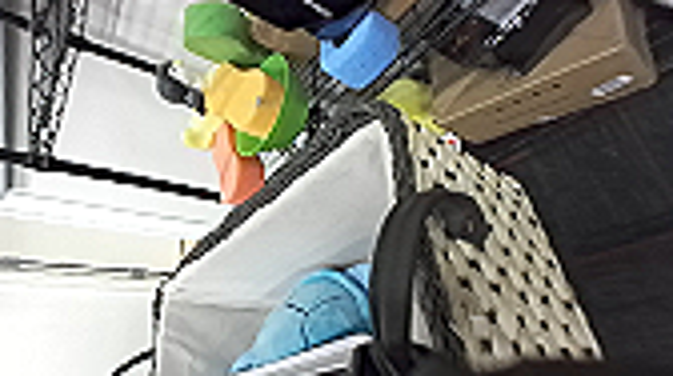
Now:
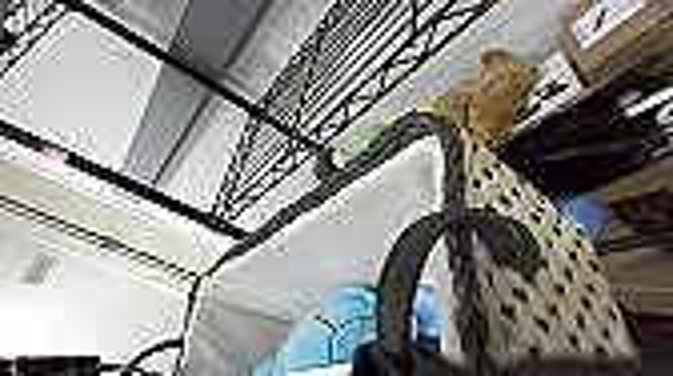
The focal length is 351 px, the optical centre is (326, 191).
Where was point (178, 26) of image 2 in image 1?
out of view
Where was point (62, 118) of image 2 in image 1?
out of view
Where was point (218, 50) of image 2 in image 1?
out of view
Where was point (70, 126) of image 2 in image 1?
out of view
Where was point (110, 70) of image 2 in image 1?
out of view
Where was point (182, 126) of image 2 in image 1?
out of view
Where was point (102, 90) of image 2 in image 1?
out of view
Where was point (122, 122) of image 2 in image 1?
out of view
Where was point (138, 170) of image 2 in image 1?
out of view
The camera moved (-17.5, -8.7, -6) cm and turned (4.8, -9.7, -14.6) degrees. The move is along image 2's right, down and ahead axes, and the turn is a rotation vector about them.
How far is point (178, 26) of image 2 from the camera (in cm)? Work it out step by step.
In image 1: out of view, so can't triangulate
Depth: about 64.4 cm
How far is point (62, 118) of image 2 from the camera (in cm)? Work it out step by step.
In image 1: out of view, so can't triangulate
Depth: about 98.5 cm
